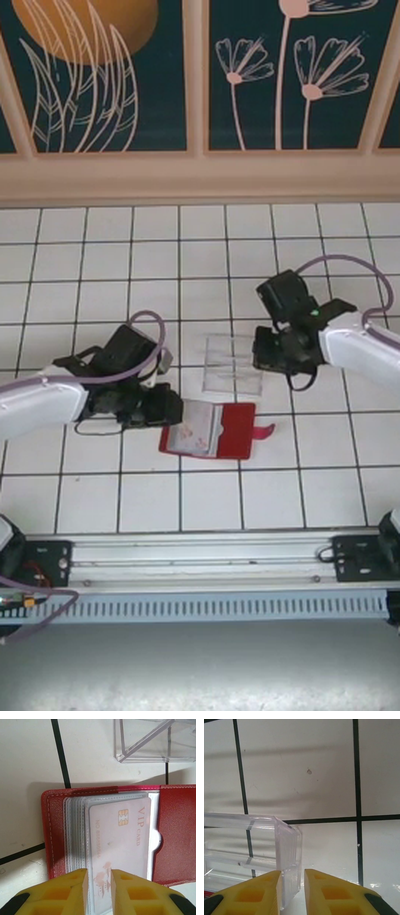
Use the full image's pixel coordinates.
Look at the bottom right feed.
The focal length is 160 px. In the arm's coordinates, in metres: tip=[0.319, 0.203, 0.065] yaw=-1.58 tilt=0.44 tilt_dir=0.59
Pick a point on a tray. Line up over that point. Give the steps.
Tray: pixel (232, 822)
Spot straight below the gripper: (307, 851)
Offset right in the picture ≈ -0.073 m
Offset up in the picture ≈ 0.025 m
Picture right, in the arm's axes = (cos(yaw), sin(yaw)) = (cos(-1.58), sin(-1.58)) = (-0.009, -1.000)
Picture up, in the arm's axes = (-sin(yaw), cos(yaw)) = (1.000, -0.009)
Move = offset right · picture right + offset up · picture up = -0.073 · (-0.009, -1.000) + 0.025 · (1.000, -0.009) = (0.026, 0.073) m
Goal = tip + move = (0.319, 0.203) + (0.026, 0.073) = (0.345, 0.276) m
Distance to move = √(0.026² + 0.073²) = 0.077 m
Lined up to begin with (within 0.02 m)? 0.077 ≥ 0.02, so no
